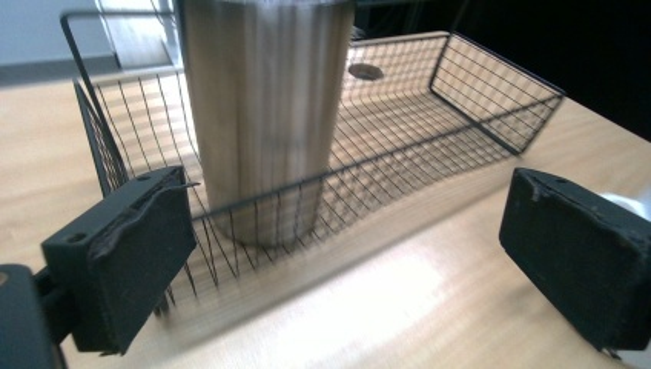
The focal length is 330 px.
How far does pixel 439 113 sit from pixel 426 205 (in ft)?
0.528

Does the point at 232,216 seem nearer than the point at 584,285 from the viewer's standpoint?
No

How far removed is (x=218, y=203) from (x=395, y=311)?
0.138m

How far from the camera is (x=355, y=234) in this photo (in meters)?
0.260

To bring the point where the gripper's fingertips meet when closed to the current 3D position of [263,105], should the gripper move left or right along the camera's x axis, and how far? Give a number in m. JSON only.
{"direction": "left", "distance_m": 0.041}

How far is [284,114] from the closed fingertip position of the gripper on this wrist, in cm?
7.7

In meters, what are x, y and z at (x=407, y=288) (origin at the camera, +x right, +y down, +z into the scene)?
(0.057, 0.072, 0.233)

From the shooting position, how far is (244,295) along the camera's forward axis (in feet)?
0.707

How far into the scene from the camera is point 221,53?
15.0 centimetres

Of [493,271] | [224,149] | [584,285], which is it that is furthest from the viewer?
[493,271]

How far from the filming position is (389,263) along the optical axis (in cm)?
24.6

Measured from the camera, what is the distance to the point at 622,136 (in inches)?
16.38

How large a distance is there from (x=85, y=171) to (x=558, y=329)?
37.8cm

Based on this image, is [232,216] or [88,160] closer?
[232,216]

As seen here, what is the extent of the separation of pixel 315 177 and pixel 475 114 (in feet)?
0.950

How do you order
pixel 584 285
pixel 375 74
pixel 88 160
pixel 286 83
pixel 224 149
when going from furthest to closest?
1. pixel 375 74
2. pixel 88 160
3. pixel 224 149
4. pixel 286 83
5. pixel 584 285

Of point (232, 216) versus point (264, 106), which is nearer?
point (264, 106)

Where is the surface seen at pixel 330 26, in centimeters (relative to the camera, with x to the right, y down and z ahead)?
(0.2, -7.3, 15.5)

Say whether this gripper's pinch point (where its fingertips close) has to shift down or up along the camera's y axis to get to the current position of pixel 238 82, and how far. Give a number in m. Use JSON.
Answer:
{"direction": "up", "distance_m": 0.050}

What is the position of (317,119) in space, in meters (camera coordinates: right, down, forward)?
(-0.005, -0.037, 0.186)

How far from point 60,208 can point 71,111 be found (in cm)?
12.9

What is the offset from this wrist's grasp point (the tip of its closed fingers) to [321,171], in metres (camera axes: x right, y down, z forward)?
(-0.012, -0.011, 0.108)

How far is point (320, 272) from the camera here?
0.766 feet

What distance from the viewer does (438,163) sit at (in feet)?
1.093

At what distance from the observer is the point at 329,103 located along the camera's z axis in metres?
0.188

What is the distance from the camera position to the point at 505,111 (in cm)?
42.3

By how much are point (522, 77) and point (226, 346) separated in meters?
0.539
